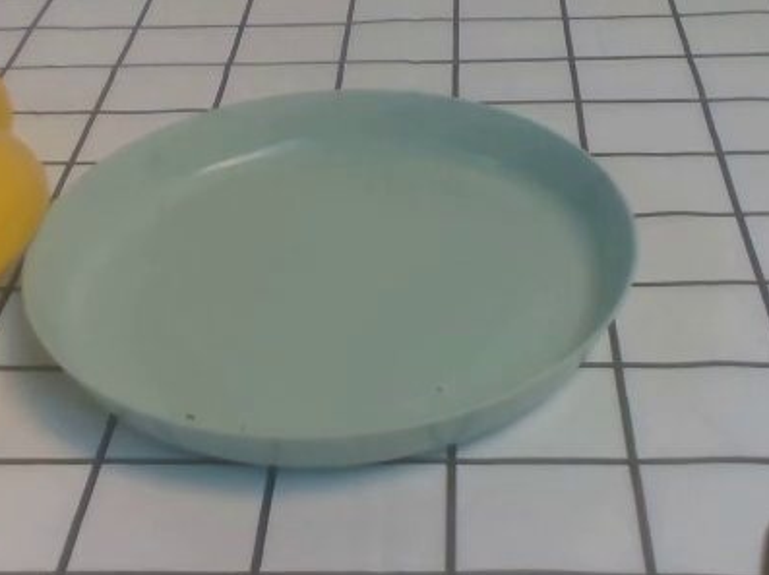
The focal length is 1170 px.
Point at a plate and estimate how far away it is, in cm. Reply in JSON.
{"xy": [320, 277], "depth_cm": 39.0}
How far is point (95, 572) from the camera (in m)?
0.305
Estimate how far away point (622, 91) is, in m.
0.488
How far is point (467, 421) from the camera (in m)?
0.319
